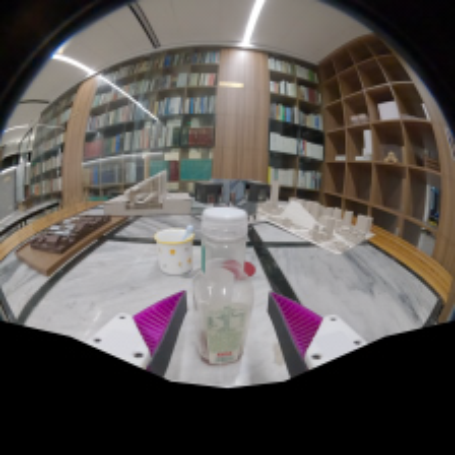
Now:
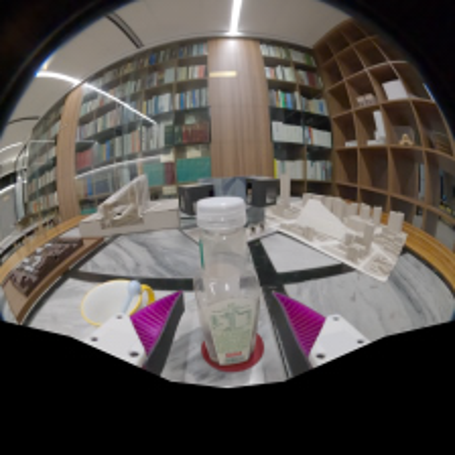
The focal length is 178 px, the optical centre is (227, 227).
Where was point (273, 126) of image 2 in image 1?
[271, 137]
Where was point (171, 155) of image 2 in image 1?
[177, 154]
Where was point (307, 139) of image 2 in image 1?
[301, 150]
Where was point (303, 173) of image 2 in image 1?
[294, 181]
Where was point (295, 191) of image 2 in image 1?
[283, 196]
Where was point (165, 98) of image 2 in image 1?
[176, 101]
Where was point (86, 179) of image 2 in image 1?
[93, 168]
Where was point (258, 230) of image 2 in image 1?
[251, 219]
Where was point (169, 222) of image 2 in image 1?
[183, 209]
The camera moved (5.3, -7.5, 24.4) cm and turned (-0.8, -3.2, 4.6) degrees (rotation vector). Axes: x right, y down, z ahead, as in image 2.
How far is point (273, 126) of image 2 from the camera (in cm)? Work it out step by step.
Same point in image 1: (271, 137)
Lens distortion: too large to triangulate
Depth ≈ 191.0 cm
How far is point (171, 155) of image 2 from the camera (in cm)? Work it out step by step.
Same point in image 1: (177, 154)
Lens distortion: too large to triangulate
Depth ≈ 203.4 cm
